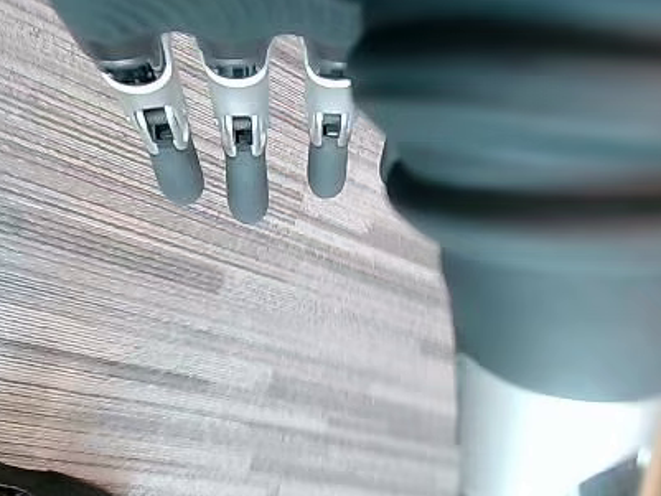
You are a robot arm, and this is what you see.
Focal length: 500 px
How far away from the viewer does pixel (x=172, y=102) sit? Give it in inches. 5.2 in.
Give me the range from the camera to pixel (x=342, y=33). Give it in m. 0.069 m.
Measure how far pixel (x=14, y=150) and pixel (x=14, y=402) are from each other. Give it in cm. 25.6 cm.
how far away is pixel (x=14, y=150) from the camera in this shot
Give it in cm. 47.4 cm.
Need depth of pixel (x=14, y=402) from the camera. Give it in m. 0.482 m.
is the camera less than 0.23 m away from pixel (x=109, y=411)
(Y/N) N.
